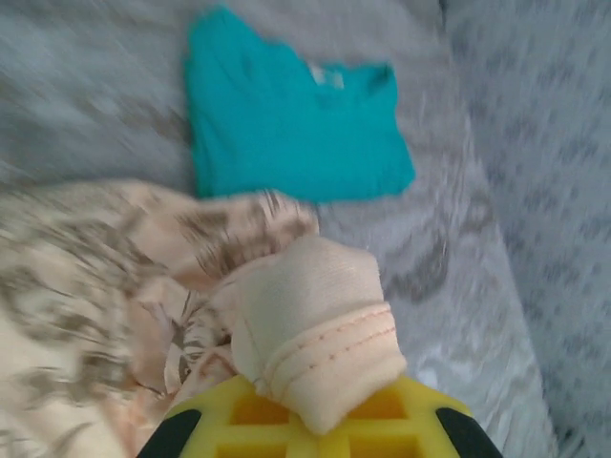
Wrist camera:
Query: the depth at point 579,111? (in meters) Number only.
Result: 0.521
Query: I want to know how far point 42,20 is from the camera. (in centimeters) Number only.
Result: 26.1
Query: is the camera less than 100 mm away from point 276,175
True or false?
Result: false
